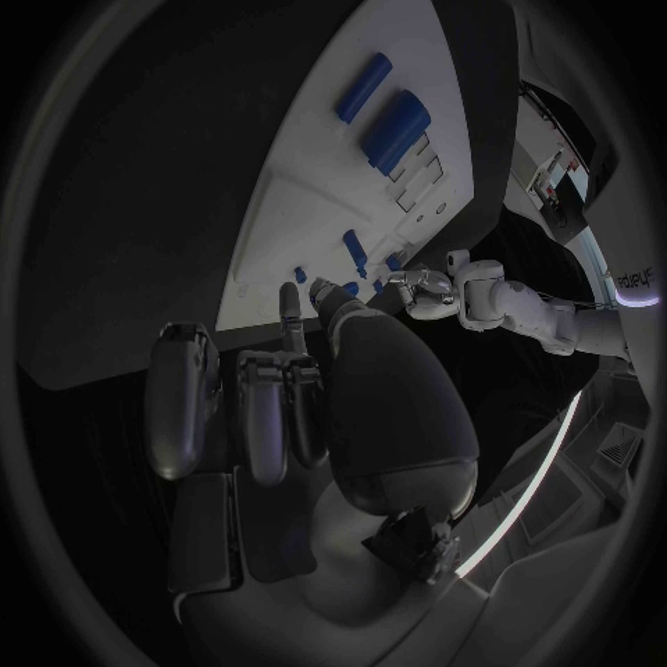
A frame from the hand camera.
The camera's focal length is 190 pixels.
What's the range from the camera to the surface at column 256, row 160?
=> About 120mm.
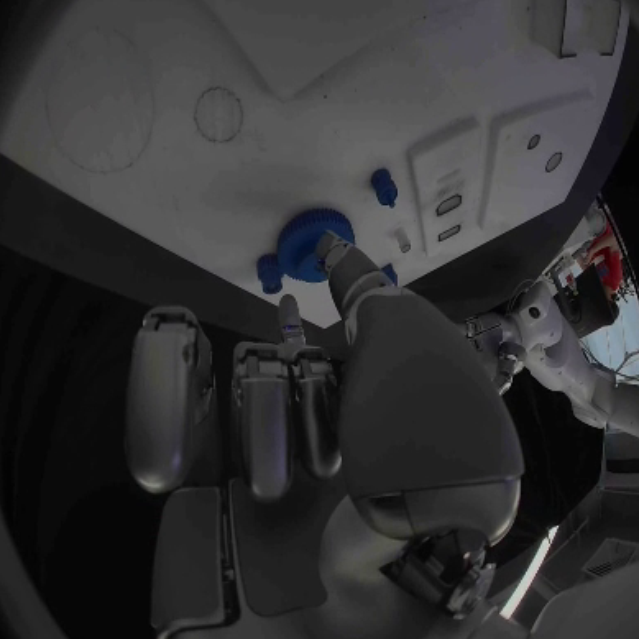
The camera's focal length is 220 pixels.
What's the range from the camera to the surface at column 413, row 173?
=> About 124mm.
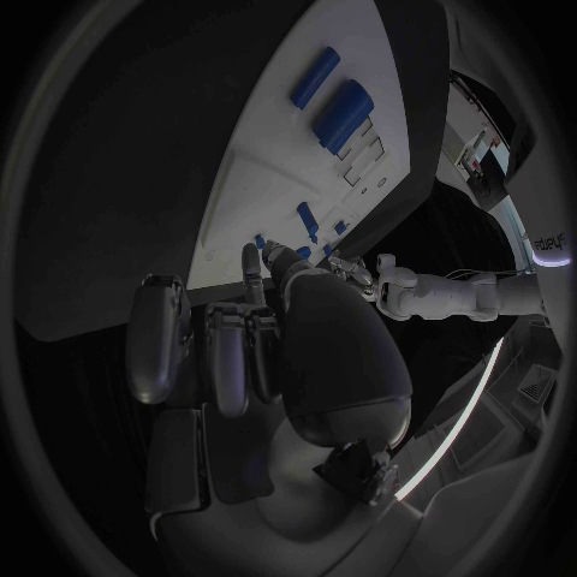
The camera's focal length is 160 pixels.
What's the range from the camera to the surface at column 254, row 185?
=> About 153mm.
